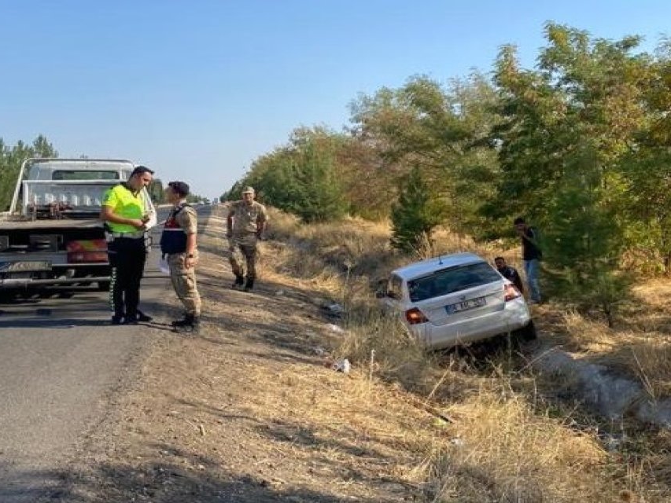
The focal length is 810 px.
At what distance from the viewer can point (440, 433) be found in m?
7.32

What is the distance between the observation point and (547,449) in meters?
6.93

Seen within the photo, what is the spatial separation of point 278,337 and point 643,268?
8.27 m

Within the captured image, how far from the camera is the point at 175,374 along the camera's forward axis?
7.26 m

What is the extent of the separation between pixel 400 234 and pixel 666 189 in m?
13.1

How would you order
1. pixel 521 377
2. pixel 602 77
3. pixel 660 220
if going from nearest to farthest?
pixel 521 377 < pixel 660 220 < pixel 602 77

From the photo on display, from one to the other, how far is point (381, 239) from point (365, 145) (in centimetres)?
1163

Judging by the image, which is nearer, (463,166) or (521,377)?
(521,377)

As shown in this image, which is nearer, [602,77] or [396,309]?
[396,309]

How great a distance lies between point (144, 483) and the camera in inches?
177

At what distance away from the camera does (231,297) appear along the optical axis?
44.7ft

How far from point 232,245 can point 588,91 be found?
25.4 ft

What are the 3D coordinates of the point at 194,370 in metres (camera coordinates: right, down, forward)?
(-1.34, 1.14, 7.63)

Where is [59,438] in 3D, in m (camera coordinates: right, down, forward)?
(-1.77, 1.21, 5.07)

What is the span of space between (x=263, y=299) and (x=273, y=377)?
626 cm

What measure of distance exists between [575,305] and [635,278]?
5.28ft

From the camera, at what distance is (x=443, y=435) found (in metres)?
7.28

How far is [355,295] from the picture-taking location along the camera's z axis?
693 inches

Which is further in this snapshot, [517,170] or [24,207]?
[517,170]

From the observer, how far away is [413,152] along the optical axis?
30.8m

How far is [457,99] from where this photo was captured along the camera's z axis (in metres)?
28.9

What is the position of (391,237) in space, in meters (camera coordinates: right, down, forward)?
(1.80, -0.45, 26.60)

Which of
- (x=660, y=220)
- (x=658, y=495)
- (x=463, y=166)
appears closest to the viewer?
(x=658, y=495)
